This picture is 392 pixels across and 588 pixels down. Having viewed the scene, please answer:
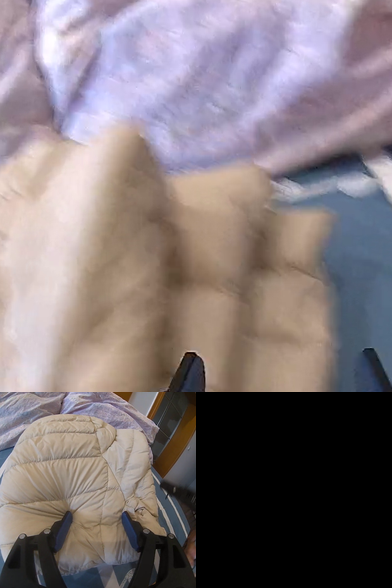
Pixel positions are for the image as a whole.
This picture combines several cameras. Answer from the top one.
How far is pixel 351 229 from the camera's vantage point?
0.303 m

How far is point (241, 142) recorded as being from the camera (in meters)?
0.400

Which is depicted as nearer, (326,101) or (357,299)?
(357,299)

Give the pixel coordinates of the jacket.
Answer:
(105, 307)

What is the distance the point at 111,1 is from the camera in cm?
39.1

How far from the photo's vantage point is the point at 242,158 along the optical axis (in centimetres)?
40.7

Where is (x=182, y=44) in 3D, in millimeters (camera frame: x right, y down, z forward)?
(-19, -151, 369)

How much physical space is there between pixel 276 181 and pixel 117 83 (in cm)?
20.3

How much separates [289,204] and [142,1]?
26.8 cm

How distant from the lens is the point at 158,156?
16.83 inches

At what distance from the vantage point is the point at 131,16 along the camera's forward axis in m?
0.376

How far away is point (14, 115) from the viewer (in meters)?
0.473

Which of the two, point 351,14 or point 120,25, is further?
point 120,25

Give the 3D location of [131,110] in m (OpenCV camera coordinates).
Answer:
(-0.072, -0.093, 0.414)

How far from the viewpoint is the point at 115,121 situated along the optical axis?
1.400 feet

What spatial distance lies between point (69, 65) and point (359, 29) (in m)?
0.303

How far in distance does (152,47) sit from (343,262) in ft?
0.908

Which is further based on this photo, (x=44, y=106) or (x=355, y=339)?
(x=44, y=106)
